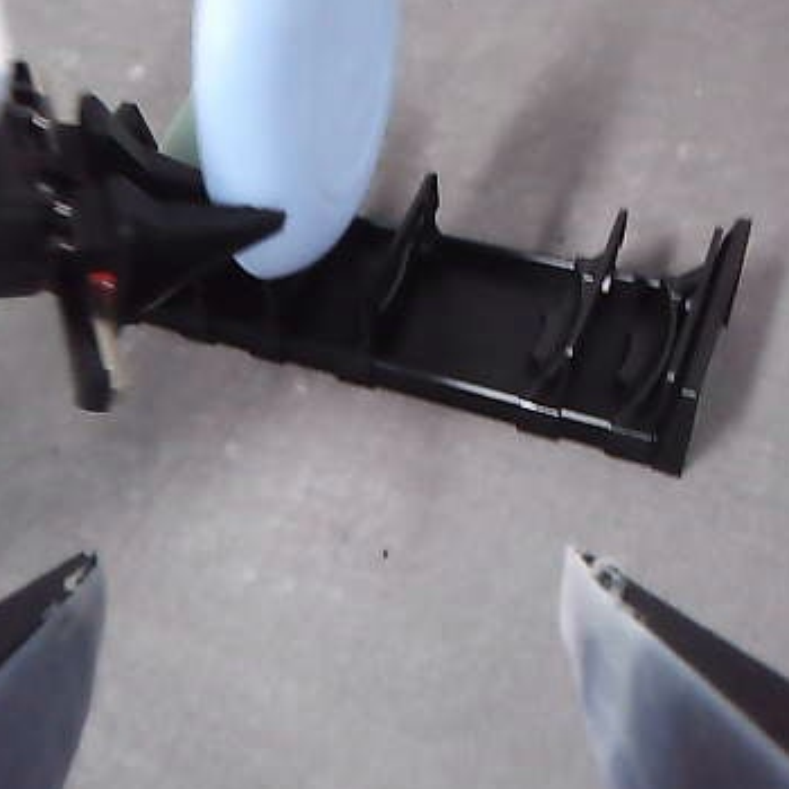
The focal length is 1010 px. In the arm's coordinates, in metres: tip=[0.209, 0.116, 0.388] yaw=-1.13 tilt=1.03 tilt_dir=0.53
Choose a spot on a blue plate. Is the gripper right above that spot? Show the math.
Blue plate: at (294, 48)
Going straight down, the gripper lands: below the picture
Gap right in the picture ≈ -0.046 m
Gap up in the picture ≈ 0.322 m
Picture right, in the arm's axes = (cos(yaw), sin(yaw)) = (cos(-1.13), sin(-1.13)) = (0.427, -0.904)
Picture up, in the arm's axes = (-sin(yaw), cos(yaw)) = (0.904, 0.427)
Move = gap right · picture right + gap up · picture up = -0.046 · (0.427, -0.904) + 0.322 · (0.904, 0.427) = (0.271, 0.179) m
Target = tip + move = (0.209, 0.116) + (0.271, 0.179) = (0.480, 0.295) m
Distance to move = √(0.271² + 0.179²) = 0.325 m
Lined up (within 0.02 m)? 0.325 ≥ 0.02, so no
